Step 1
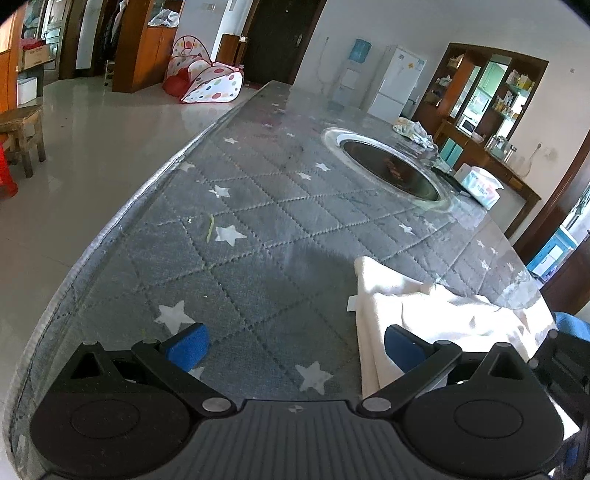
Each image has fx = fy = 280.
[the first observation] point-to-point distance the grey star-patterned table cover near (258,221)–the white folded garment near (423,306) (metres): 0.165
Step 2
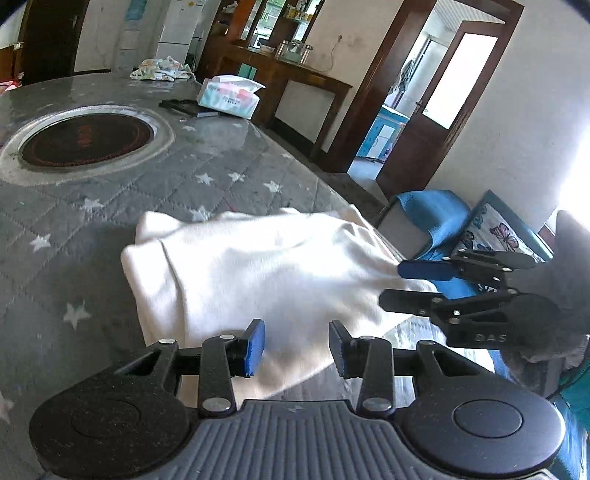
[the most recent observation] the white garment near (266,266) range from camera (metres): 0.212
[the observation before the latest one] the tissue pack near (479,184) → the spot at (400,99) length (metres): 3.701
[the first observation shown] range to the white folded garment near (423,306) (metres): 0.207
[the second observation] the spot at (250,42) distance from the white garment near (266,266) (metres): 4.197
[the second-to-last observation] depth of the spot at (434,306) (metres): 0.213
